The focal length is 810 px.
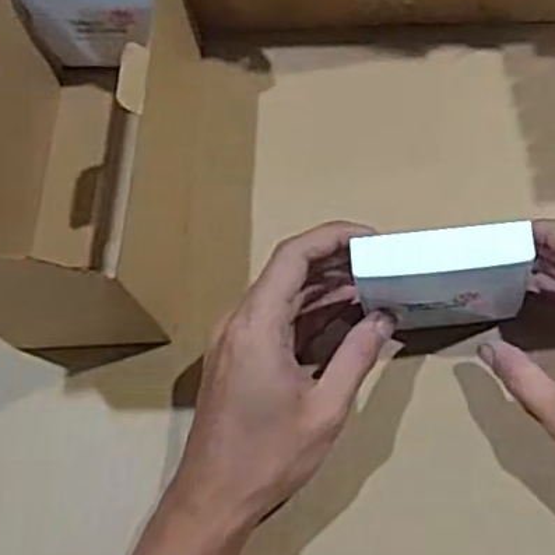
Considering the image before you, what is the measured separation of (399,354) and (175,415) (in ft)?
0.409

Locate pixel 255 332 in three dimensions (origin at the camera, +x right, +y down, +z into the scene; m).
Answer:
(-0.009, 0.025, 0.384)

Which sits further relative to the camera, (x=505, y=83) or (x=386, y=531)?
(x=505, y=83)

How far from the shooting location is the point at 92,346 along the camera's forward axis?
18.68 inches

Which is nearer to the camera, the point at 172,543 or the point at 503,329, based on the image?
the point at 172,543

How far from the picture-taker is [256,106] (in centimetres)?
52.1

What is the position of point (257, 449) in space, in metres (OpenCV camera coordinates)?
(-0.007, 0.078, 0.382)

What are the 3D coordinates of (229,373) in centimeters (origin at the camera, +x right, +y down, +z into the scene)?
(-2.0, 4.4, 38.6)

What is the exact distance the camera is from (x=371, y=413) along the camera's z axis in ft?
1.435

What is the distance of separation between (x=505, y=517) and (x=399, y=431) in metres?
0.070

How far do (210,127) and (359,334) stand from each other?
7.19 inches

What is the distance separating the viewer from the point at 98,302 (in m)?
0.471

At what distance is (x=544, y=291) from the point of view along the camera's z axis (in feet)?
1.444

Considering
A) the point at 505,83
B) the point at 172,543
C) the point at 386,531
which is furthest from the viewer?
the point at 505,83

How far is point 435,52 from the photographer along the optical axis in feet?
1.710

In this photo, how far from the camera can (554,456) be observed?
41.0cm

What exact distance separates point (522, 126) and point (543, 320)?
0.126 metres

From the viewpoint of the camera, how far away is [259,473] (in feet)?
1.251

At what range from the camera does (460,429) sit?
0.427 meters

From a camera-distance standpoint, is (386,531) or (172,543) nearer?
(172,543)

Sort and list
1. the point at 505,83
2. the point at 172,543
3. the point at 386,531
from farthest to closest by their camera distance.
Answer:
the point at 505,83, the point at 386,531, the point at 172,543

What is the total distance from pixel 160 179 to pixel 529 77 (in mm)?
240
